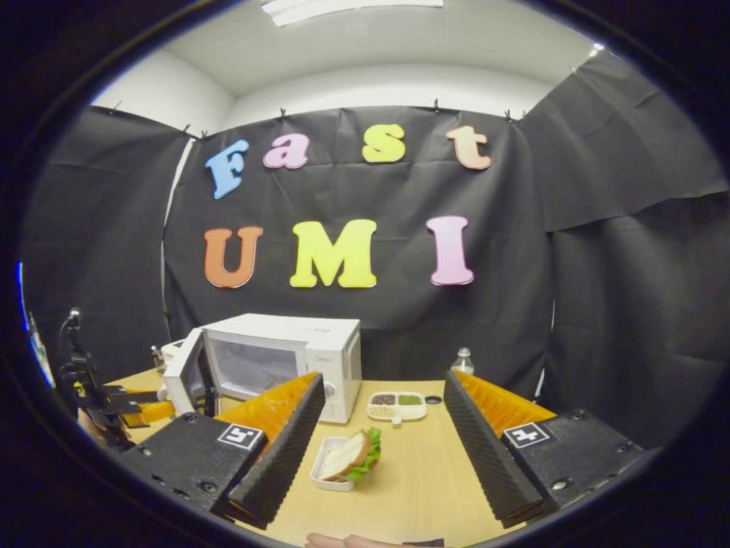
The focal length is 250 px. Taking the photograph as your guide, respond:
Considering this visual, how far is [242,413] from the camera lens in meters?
0.08

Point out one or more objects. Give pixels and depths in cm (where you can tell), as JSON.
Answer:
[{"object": "white microwave", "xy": [282, 354]}, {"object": "sandwich", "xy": [350, 454], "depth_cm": 26.7}, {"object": "divided plate", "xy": [396, 406], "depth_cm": 57.8}]

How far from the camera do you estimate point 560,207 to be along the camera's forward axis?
0.67m

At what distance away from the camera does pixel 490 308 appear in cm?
82.5

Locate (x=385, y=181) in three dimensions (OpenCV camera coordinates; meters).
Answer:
(0.082, -0.426, 0.921)

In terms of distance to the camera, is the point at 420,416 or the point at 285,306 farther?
the point at 285,306

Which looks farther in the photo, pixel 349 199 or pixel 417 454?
pixel 349 199

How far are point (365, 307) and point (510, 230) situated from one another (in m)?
0.67

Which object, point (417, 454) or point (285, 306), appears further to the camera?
point (285, 306)

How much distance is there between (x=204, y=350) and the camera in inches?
22.13

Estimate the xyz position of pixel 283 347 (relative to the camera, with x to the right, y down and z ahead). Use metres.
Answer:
(-0.202, 0.202, 0.547)

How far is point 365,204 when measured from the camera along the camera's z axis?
0.93 meters

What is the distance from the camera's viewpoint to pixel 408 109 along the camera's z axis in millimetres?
911

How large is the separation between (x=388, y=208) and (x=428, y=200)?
161 mm

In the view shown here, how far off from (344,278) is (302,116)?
98.8 cm

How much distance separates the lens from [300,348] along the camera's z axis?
532mm

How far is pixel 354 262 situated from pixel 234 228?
1.911 feet

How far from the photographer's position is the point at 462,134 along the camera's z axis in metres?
0.87
